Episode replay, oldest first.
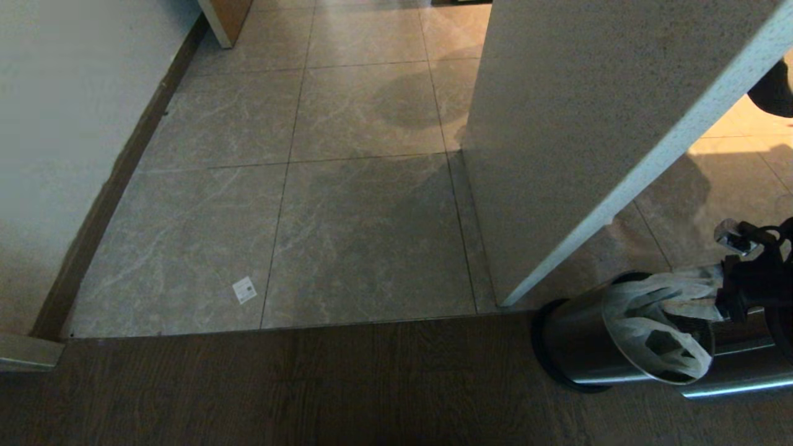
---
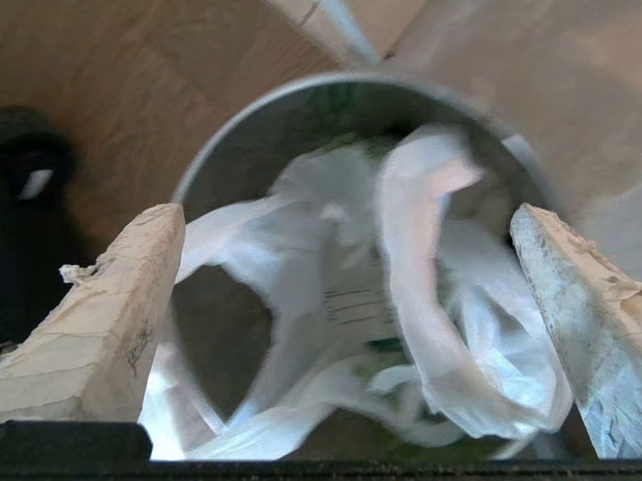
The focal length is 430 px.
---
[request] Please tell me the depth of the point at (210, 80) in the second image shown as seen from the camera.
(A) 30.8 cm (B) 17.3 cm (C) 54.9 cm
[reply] C
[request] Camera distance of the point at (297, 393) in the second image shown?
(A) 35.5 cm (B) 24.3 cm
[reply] B
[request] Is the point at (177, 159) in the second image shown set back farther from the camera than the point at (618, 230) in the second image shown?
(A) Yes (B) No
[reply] A
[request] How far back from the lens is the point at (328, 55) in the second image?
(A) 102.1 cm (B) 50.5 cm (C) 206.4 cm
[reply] B
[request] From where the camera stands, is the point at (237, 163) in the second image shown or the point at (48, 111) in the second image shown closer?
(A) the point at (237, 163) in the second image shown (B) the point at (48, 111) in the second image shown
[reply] A
